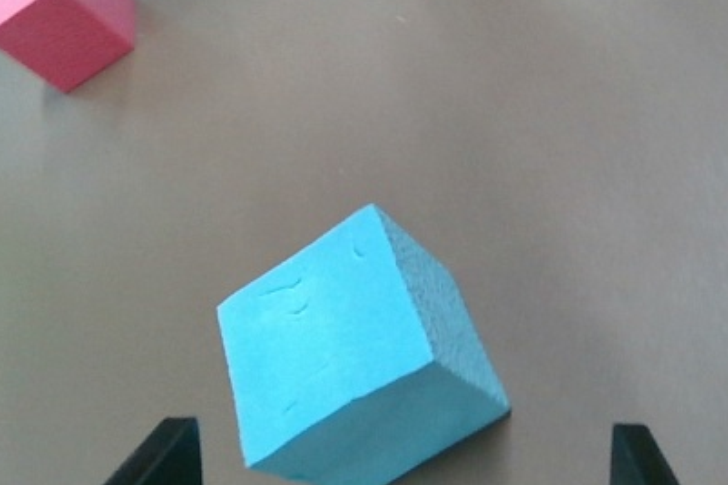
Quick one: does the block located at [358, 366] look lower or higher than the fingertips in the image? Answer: Higher
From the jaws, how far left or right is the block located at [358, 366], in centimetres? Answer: 1.7 centimetres to the left
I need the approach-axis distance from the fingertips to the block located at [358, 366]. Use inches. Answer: About 1.3 inches
